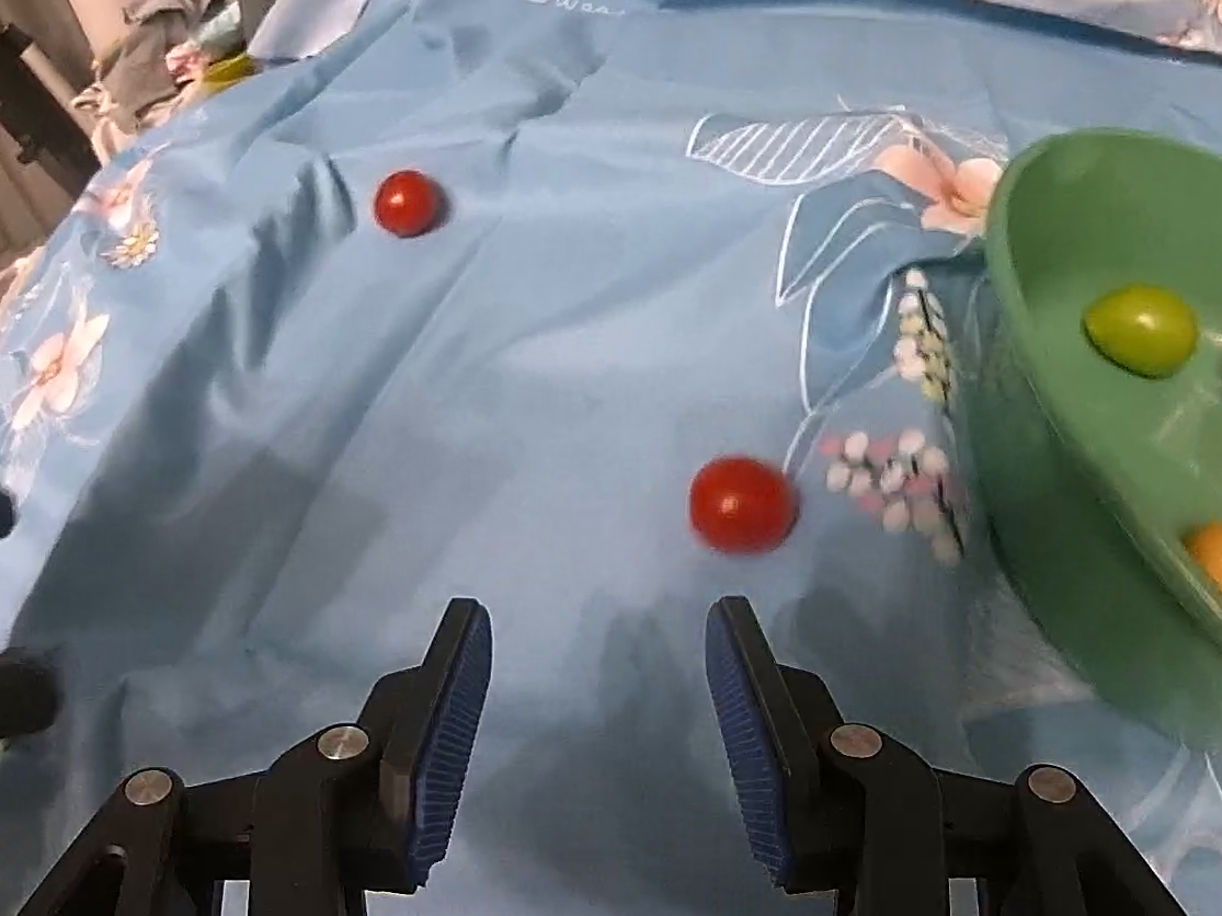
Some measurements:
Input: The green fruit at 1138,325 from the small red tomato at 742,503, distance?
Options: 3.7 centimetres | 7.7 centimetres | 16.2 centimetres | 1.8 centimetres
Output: 16.2 centimetres
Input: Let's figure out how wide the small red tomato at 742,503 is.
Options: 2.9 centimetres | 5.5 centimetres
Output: 2.9 centimetres
